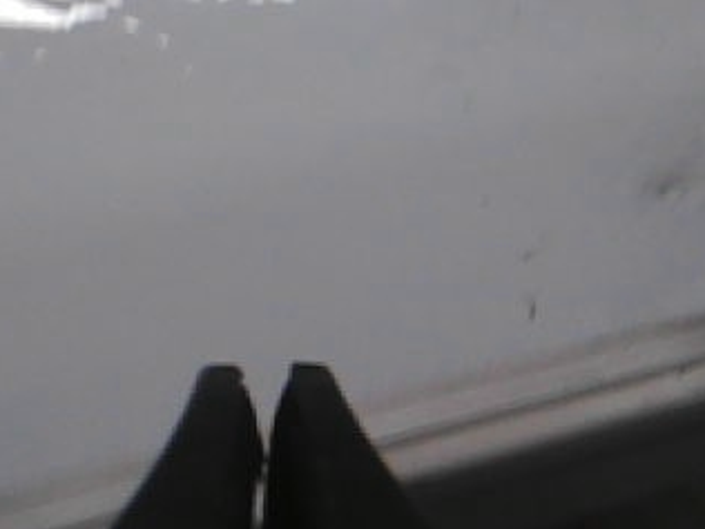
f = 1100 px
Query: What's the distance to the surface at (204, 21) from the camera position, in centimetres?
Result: Depth: 22.7 cm.
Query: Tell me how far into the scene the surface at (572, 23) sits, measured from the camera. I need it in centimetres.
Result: Estimated at 25.4 cm.
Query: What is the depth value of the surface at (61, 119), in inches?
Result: I'd estimate 8.4 in.
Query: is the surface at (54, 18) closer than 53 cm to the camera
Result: yes
